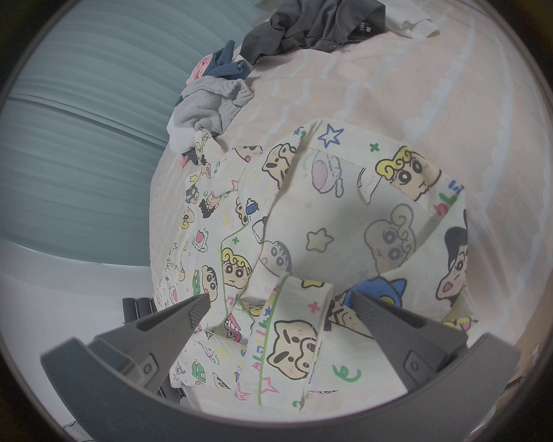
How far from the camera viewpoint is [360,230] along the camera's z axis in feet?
0.345

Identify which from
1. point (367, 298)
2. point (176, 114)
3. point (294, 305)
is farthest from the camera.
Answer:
point (176, 114)

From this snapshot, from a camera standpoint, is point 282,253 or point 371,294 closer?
point 371,294

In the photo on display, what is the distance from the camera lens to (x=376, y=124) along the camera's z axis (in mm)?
104

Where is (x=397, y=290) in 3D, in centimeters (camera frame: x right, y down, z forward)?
(6.7, 3.8, 6.3)

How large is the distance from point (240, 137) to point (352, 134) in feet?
0.632

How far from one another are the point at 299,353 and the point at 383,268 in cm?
8.4

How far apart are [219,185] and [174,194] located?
331 millimetres

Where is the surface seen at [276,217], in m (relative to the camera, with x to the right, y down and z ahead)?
(0.001, -0.004, 0.152)

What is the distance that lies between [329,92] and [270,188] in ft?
0.462

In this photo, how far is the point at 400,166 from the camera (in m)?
0.084

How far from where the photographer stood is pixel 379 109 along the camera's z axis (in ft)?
0.324

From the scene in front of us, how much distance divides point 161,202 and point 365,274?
71.9 centimetres

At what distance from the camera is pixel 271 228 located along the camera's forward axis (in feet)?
0.506

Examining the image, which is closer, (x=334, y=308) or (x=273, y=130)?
(x=334, y=308)

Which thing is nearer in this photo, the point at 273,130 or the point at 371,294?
the point at 371,294

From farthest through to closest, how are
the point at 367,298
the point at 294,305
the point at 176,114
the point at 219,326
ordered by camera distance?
the point at 176,114, the point at 219,326, the point at 294,305, the point at 367,298

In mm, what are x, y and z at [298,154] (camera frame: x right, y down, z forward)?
(24, -71, 150)

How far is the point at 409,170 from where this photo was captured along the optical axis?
7.9 centimetres

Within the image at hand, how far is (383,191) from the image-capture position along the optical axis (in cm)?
9.5

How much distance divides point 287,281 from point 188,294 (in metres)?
0.243

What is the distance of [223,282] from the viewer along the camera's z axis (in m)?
0.157

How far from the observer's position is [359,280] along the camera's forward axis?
0.096m
